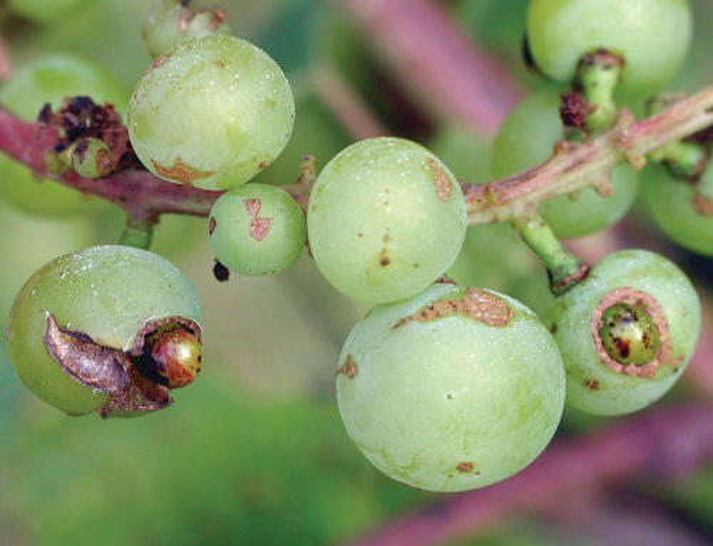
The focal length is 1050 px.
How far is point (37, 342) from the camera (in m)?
0.068
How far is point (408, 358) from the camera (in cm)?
6.7
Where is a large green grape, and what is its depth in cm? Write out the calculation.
Location: (451, 387)
Edges: (337, 389), (562, 384)
Apparent span = √((562 − 337)² + (389 − 384)²) = 225 px
Real span ≈ 1.5 cm
Distance = focal length × real span ÷ apparent span = 1050 × 1.5 ÷ 225 = 7.0 cm
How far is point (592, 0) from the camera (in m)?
0.082
